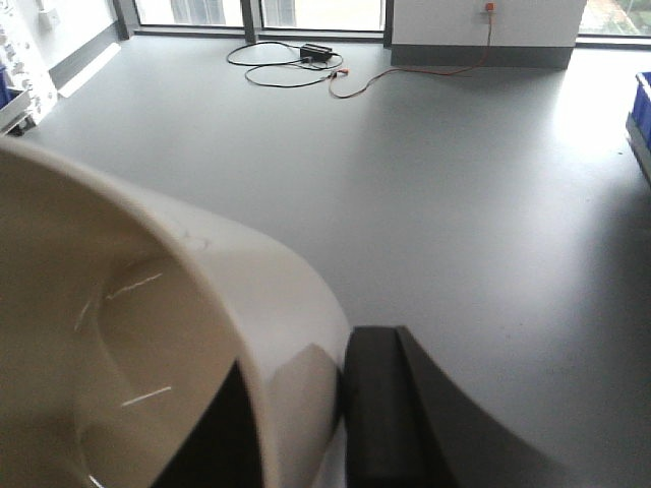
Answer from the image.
the surface at (233,156) camera depth - 2.1 meters
depth of the surface at (131,444) - 0.2 meters
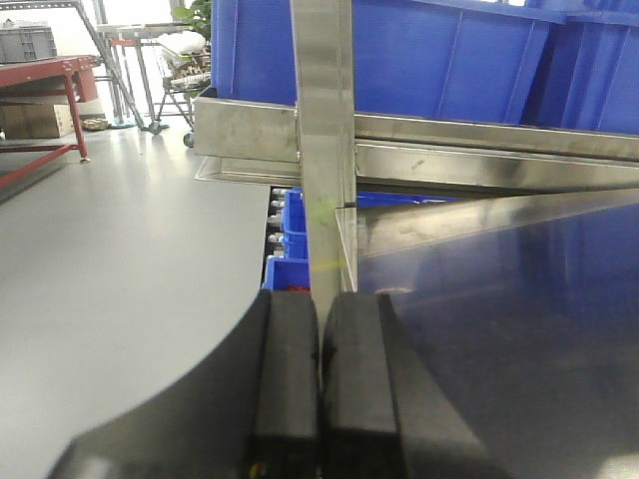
the surface at (475,343) camera depth - 0.3 meters
depth of the surface at (526,343) - 0.3 meters
